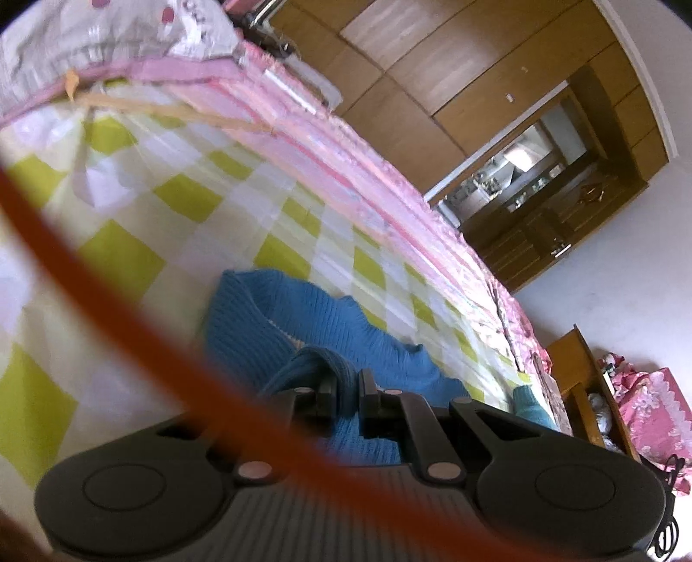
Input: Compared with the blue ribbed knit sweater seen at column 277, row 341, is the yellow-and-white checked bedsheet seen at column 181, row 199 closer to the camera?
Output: no
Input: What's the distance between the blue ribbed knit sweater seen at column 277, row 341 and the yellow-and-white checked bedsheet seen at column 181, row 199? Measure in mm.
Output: 159 mm
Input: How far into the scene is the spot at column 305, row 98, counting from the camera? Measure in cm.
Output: 86.3 cm
